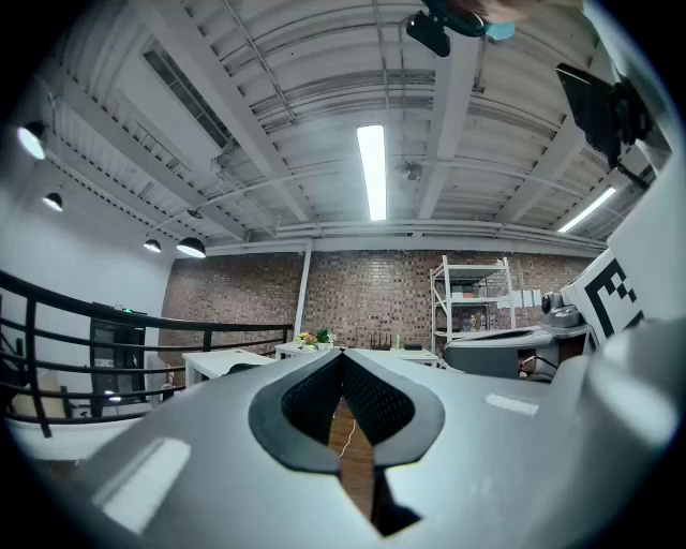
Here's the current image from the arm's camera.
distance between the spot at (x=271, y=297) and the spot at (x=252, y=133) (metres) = 2.60
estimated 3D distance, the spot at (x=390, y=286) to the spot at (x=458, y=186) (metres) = 1.84
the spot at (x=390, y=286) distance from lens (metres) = 2.54
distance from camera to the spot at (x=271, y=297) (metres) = 2.92
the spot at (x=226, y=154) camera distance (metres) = 1.47
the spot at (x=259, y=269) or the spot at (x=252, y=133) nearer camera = spot at (x=252, y=133)
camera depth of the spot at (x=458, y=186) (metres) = 1.86
